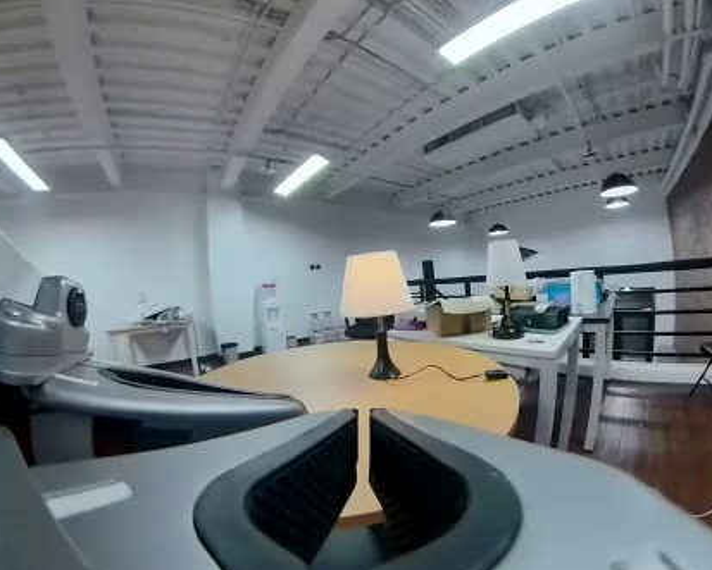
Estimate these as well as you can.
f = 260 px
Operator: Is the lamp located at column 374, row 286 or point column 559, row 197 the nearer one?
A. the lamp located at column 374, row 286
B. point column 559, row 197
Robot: A
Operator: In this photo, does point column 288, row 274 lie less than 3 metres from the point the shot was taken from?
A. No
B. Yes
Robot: A
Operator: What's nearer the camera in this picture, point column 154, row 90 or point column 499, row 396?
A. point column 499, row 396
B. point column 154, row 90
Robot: A
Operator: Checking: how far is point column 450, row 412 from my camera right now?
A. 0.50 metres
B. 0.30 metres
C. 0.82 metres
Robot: A
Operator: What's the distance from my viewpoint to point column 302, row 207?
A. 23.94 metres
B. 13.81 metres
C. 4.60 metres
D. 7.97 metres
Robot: C
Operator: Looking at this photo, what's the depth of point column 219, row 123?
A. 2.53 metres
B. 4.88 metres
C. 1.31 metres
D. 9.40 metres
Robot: A
